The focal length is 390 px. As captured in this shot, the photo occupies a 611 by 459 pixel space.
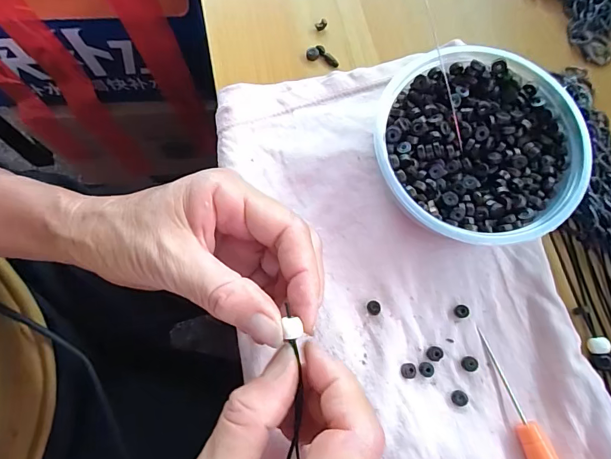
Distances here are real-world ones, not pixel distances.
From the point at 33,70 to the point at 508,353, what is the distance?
0.557 meters

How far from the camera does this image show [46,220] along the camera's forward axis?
0.198 m

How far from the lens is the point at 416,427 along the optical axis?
0.669 feet

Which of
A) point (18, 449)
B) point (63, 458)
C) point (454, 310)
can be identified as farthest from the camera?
point (63, 458)

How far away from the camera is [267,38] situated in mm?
280

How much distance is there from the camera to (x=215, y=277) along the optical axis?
0.540 feet

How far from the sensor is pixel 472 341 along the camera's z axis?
0.220 metres

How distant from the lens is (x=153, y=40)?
433mm

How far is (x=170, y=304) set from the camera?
382 millimetres

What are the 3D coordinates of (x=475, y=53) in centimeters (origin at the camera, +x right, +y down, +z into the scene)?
(9.5, -9.9, 21.8)

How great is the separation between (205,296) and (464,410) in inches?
6.00

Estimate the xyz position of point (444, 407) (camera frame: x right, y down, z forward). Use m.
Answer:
(0.075, 0.096, 0.210)

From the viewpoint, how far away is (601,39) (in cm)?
27.3

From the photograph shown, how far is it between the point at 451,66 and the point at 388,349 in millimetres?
162

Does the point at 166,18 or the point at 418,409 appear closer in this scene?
the point at 418,409

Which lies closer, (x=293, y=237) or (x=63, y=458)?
(x=293, y=237)

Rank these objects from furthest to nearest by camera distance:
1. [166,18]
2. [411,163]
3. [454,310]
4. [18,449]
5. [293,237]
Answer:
[166,18] → [18,449] → [454,310] → [411,163] → [293,237]

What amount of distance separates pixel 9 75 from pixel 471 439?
22.98 inches

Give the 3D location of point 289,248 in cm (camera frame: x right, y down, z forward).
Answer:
(-0.7, 0.8, 17.0)

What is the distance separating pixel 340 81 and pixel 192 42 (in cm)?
25.4

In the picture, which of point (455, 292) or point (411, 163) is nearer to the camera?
point (411, 163)

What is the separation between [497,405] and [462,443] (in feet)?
0.094

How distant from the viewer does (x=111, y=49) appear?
17.26 inches
